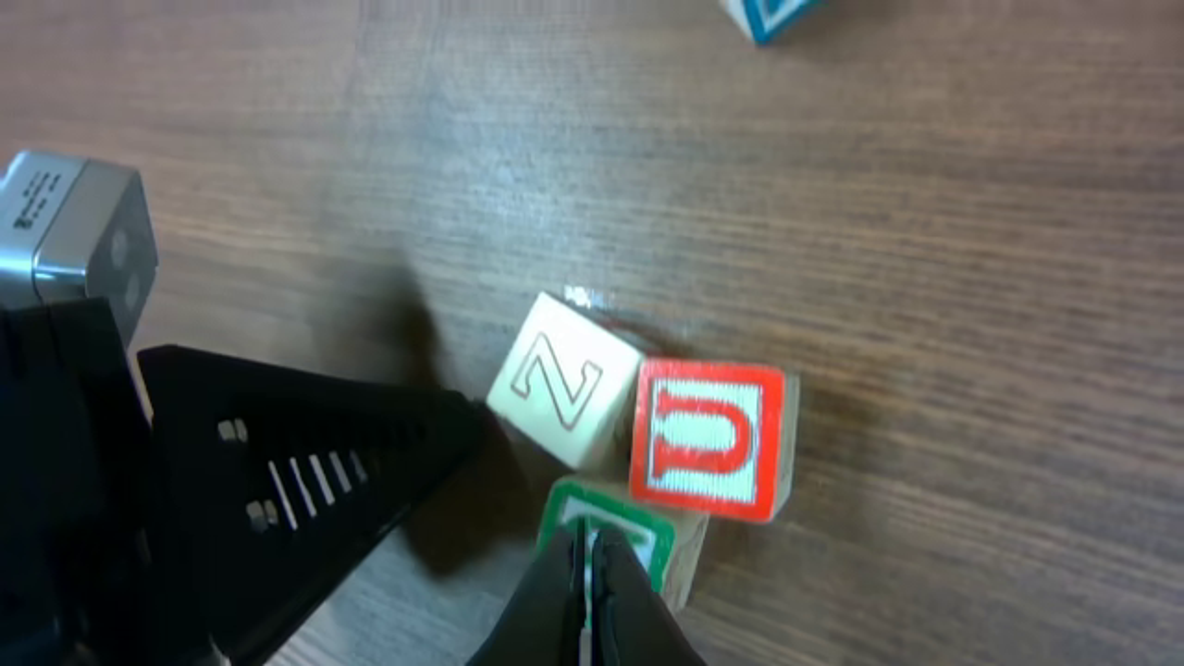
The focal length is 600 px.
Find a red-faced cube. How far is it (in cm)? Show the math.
Position in the image: (716, 407)
Edge pixels: (707, 511), (720, 364)
Size in pixels = √((720 − 707)² + (511 − 364)²) = 148 px
Physical size ≈ 2.9 cm
Distance from the camera = focal length × physical size ÷ size in pixels = 600 × 2.9 ÷ 148 = 11.8 cm
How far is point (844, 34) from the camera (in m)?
0.14
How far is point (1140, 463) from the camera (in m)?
0.11
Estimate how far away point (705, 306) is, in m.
0.15
